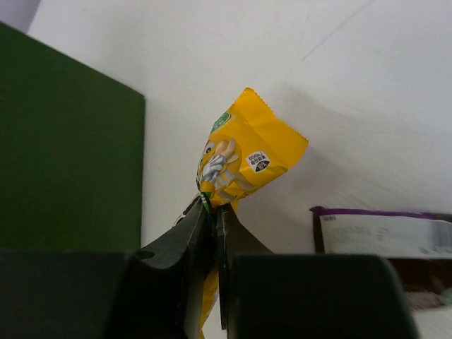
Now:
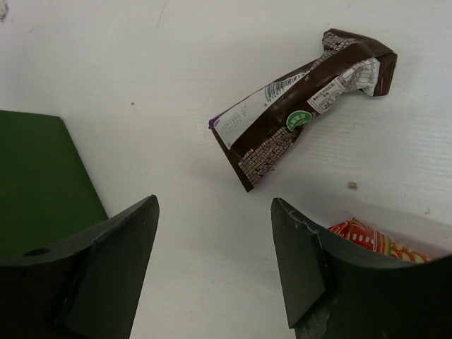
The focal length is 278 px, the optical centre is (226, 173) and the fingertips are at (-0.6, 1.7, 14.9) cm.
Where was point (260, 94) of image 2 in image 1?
[418, 227]
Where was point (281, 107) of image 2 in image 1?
out of view
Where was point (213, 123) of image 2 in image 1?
[322, 214]
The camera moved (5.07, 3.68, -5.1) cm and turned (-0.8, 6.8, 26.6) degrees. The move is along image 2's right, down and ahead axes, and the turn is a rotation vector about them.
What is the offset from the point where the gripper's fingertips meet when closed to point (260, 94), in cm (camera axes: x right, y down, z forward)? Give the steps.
In image 1: (418, 227)
Lens distortion: small
With the camera's turn undone = (418, 227) rotated by (0.8, -6.8, -26.6) degrees = (376, 142)
Disparity in x = 376 - 260 = 116 px
Pixels from centre = 376 - 226 = 150 px
Depth = (focal length * move right - pixels from centre * move ahead) / disparity = (278 * 5.07 - 150 * (-5.1)) / 116 = (1409.46 - (-765)) / 116 = 2174.46 / 116 = 18.7 cm
Right of the camera = (x - centre x) * depth / focal length = (260 - 226) * 18.7 / 278 = 2.3 cm
Down from the camera = (y - centre y) * depth / focal length = (94 - 173) * 18.7 / 278 = -5.3 cm
Offset = (right, down, depth) - fingertips = (2.3, -5.3, 18.7) - (-0.6, 1.7, 14.9) = (2.9, -7.0, 3.8) cm
Between the fingers? no
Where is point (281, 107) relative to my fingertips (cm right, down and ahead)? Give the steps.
In image 1: out of view, so can't triangulate
Estimated depth ≈ 16.8 cm
Right of the camera = (x - centre x) * depth / focal length = (281 - 226) * 16.8 / 278 = 3.3 cm
Down from the camera = (y - centre y) * depth / focal length = (107 - 173) * 16.8 / 278 = -4.0 cm
Offset = (right, down, depth) - fingertips = (3.3, -4.0, 16.8) - (-0.6, 1.7, 14.9) = (3.9, -5.7, 1.9) cm
Between the fingers? no
